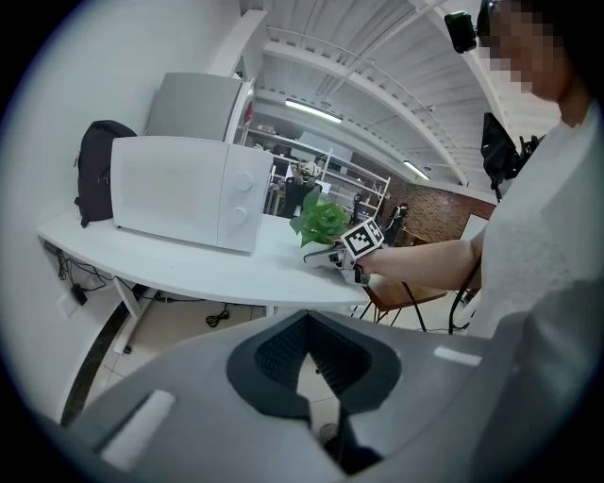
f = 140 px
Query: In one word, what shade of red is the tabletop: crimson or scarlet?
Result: White.
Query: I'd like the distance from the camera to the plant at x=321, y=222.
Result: 0.35 m.
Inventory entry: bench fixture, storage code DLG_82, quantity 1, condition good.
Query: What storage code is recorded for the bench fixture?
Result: The recorded storage code is DLG_82.
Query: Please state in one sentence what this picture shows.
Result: A person wearing a device with a printed marker on the hand reaches toward a leafy green plant on a white table, which also holds a white appliance.
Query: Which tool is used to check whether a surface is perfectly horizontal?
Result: A spirit level.
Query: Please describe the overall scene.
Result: The photo shows an indoor workspace with a white table against a pale wall, holding a white appliance with two knobs, a dark bag and a green plant. A person in a white top stands on the right with one arm extended toward the plant. Shelving, a brick wall and a ceiling with strip lights are visible in the background.
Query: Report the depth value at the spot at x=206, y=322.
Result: 0.82 m.
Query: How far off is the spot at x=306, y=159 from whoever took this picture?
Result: 3.34 m.
